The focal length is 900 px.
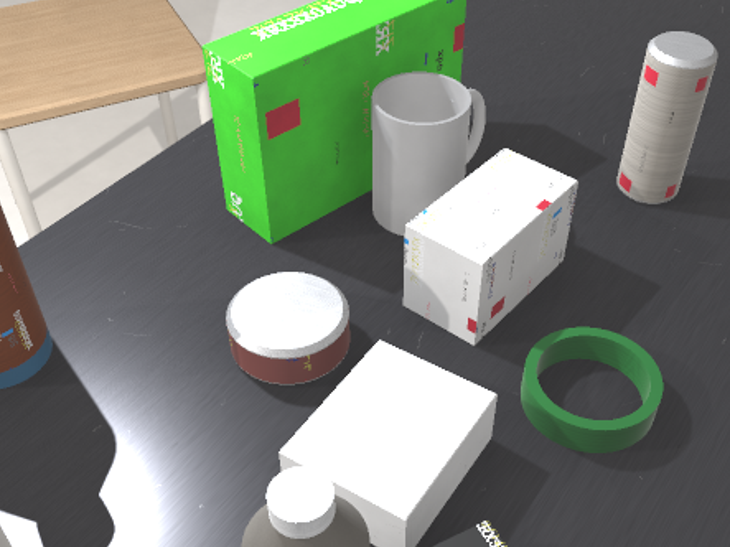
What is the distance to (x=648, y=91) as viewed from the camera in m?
0.710

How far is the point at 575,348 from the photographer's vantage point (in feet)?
2.068

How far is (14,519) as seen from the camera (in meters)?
0.546

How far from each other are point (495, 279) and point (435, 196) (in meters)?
0.117

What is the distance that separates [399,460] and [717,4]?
77.3 centimetres

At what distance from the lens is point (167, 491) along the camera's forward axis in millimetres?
559

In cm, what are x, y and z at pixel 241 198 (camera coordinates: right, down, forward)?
(-9.8, -5.9, 73.7)

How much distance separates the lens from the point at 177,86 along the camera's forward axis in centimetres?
176.6

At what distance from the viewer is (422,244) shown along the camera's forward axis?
0.627 meters

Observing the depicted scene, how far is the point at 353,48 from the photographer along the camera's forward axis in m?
0.687

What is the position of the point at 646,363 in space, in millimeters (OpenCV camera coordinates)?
(191, 61, 602)

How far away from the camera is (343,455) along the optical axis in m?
0.521

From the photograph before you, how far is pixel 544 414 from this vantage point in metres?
0.576

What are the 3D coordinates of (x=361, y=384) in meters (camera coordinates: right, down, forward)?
(-0.002, 0.070, 0.562)
